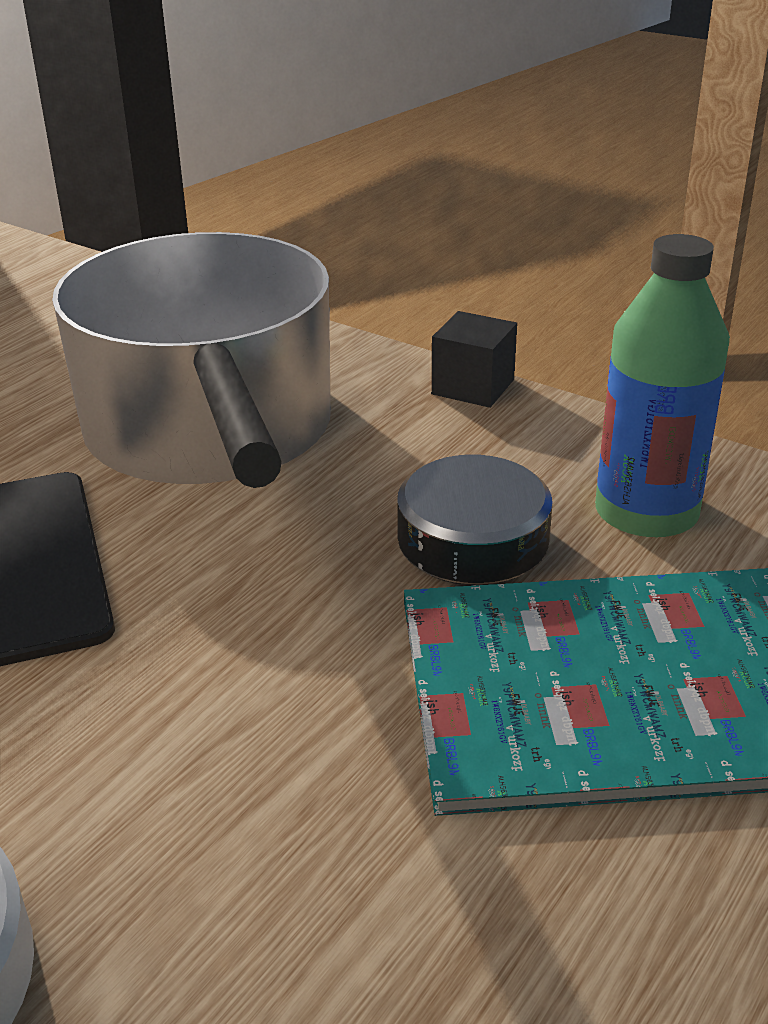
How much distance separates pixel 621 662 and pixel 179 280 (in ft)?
1.39

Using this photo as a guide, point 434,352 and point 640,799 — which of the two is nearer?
point 640,799

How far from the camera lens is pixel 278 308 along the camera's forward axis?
2.667ft

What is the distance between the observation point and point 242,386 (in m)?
0.60

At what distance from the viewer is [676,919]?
46.0cm

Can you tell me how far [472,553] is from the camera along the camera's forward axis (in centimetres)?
61.5

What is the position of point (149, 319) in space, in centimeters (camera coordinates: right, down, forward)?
(-16.3, -13.4, 81.8)

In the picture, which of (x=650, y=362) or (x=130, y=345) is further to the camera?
(x=130, y=345)

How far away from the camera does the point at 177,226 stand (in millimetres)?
2595

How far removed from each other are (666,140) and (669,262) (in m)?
3.50

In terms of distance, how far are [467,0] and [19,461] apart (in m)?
3.89

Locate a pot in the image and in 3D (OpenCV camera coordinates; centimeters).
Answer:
(160,384), at (-12.9, -7.3, 67.7)

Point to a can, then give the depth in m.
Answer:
[474, 519], 0.623 m

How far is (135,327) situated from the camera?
32.04 inches

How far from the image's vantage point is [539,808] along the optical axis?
50.6 cm

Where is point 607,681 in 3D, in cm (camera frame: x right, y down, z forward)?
(10.6, 8.0, 55.7)

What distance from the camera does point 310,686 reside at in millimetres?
570

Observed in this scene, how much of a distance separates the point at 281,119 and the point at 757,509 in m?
3.31

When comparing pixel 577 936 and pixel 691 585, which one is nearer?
pixel 577 936
